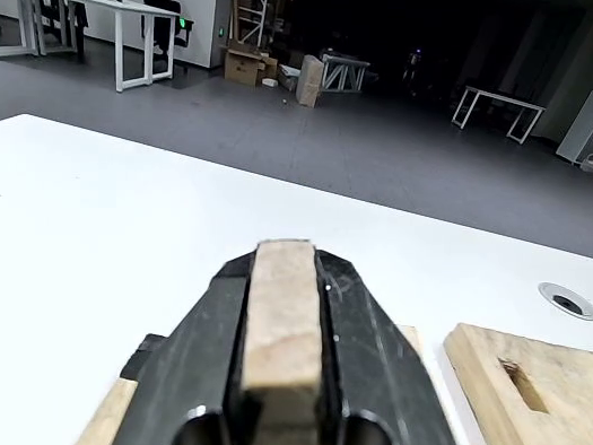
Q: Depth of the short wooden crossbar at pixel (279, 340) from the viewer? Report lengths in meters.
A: About 0.062 meters.
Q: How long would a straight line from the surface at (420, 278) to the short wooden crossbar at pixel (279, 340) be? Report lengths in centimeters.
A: About 31.0 centimeters.
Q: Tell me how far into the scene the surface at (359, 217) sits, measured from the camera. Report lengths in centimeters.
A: About 42.9 centimeters.
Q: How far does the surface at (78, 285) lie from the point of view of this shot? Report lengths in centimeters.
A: About 23.5 centimeters.
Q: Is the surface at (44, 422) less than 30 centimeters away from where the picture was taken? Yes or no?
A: Yes.
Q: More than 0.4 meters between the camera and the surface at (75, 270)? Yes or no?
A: No.
